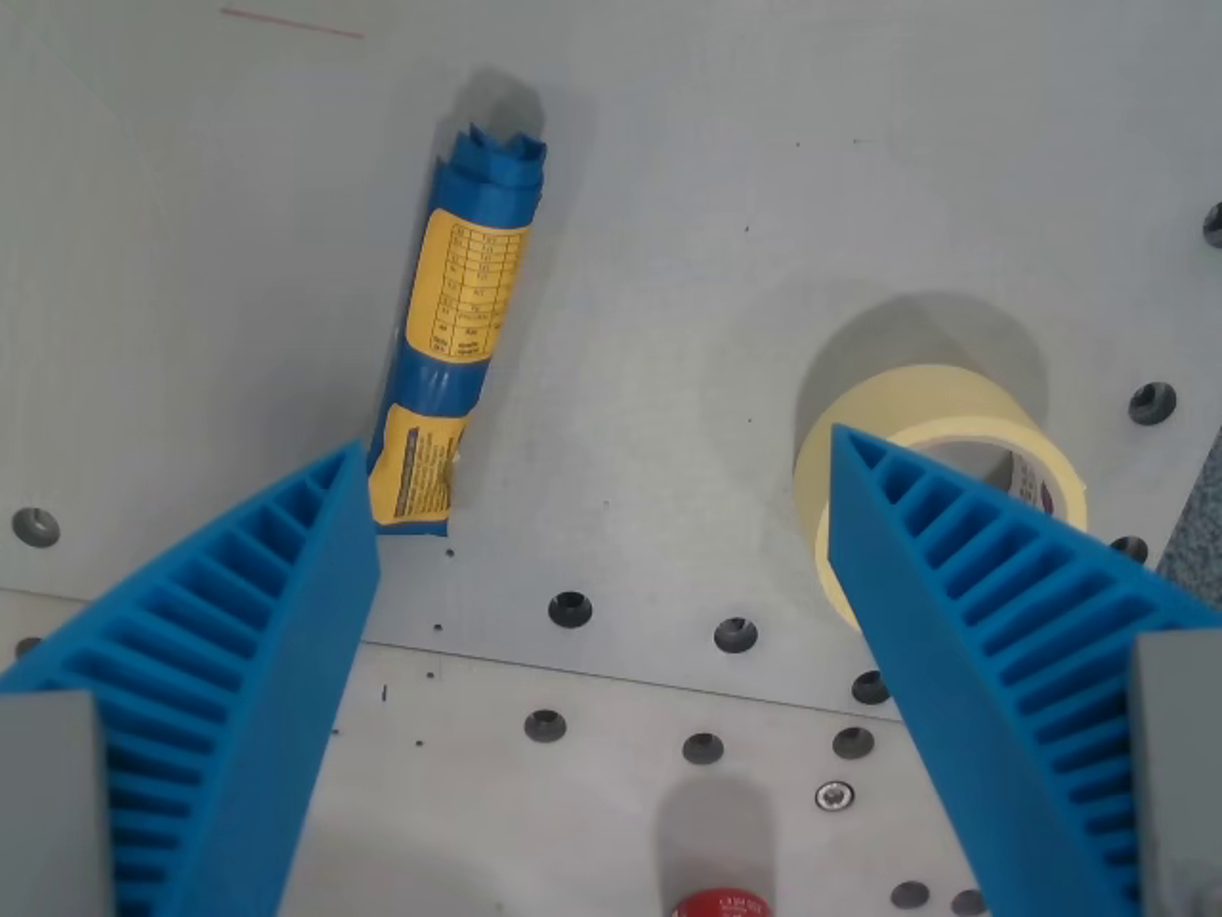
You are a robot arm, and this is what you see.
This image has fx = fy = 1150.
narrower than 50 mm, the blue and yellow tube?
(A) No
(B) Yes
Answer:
(B) Yes
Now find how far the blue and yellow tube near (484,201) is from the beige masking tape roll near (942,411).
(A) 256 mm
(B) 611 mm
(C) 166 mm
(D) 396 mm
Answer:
(C) 166 mm
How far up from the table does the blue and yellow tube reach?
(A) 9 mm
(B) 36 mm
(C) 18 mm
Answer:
(B) 36 mm
